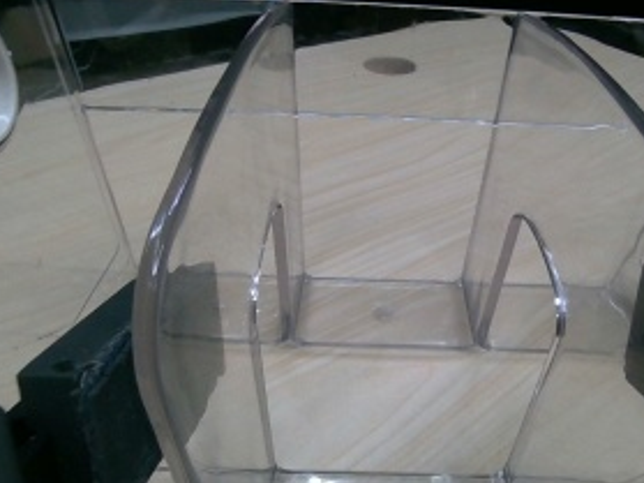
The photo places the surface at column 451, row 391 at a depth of eight inches.
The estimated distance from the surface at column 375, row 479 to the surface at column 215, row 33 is six inches.
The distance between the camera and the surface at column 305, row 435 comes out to seven inches.
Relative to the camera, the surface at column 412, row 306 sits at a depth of nine inches.
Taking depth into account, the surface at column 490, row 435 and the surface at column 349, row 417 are two inches apart.
